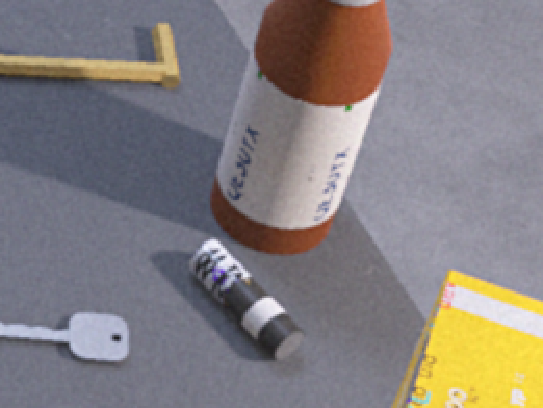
Give me the depth of the battery at x=246, y=300. Give it in cm. Use a full sentence.
Along the camera's viewing axis, the battery at x=246, y=300 is 87.0 cm out.
At what distance from the camera does the bottle at x=306, y=94 appear? Give it in cm. Use a full sentence.
Along the camera's viewing axis, the bottle at x=306, y=94 is 84.9 cm out.
Give the depth of point x=516, y=42 relative to the camera. Give it in cm. Tell me briefly.
The z-distance from the camera to point x=516, y=42 is 252.3 cm.
Out of point x=290, y=30 and point x=460, y=379, which one is the farther away? Use a full sentence.
Of point x=290, y=30 and point x=460, y=379, the more distant from the viewpoint is point x=290, y=30.
How far is point x=244, y=7 beyond point x=506, y=317 as seen from the camera? Give it in cm. Use a full sentence.
The depth offset of point x=244, y=7 relative to point x=506, y=317 is 178.9 cm.
How far is the battery at x=246, y=300 to the bottle at x=306, y=94? Give it in cm. Use a full sentence.
The distance separating the battery at x=246, y=300 and the bottle at x=306, y=94 is roughly 7.9 cm.
From the camera, how far is point x=283, y=336? Give it in cm. Tell me briefly.
The depth of point x=283, y=336 is 86.1 cm.
